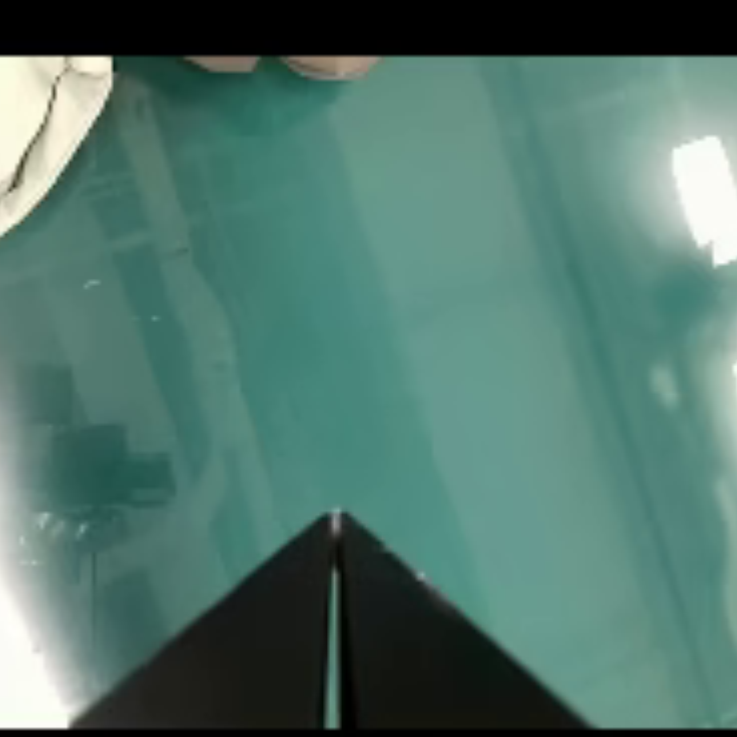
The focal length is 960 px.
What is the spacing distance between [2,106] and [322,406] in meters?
0.17

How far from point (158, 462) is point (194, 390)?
0.03 metres

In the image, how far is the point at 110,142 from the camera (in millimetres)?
400

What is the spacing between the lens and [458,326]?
43.5cm

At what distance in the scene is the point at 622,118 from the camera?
0.46 meters

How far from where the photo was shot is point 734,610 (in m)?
0.46

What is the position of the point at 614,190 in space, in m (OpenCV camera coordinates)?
(0.116, -0.084, 0.460)

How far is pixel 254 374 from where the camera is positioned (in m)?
0.41

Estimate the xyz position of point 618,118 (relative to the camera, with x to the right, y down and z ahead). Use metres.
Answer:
(0.118, -0.118, 0.462)

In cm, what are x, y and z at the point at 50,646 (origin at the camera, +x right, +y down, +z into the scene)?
(-12.9, 11.3, 38.1)

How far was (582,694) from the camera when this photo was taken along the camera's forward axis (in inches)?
17.34

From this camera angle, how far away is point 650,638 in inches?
17.74

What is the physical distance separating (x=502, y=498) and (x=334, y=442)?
0.269ft

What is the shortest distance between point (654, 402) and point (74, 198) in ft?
0.91

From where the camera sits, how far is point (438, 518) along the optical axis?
42.6 centimetres

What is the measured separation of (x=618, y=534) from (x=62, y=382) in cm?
25.9

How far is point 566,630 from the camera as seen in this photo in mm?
440

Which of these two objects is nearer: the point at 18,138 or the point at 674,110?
the point at 18,138

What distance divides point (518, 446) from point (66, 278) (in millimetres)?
210
